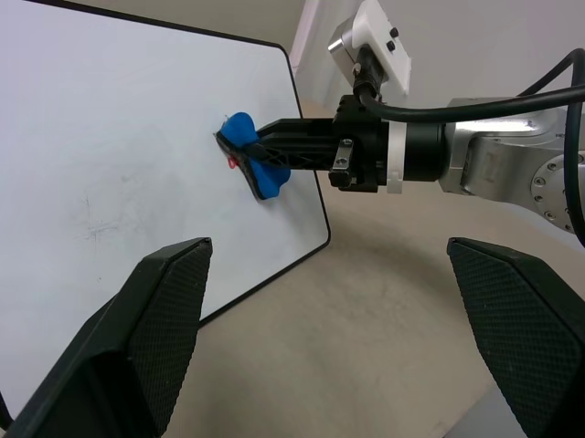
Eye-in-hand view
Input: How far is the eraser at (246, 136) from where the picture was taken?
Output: 273 mm
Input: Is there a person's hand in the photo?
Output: No, there isn't.
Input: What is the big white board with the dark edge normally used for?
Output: Writing and drawing with markers
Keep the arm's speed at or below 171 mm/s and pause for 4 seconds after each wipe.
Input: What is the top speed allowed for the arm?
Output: The arm's top speed is 171 mm/s.
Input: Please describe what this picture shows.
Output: A robot arm holds a blue and black object against a white board with a dark edge, on a beige surface, with two dark gripper fingers in the lower corners.
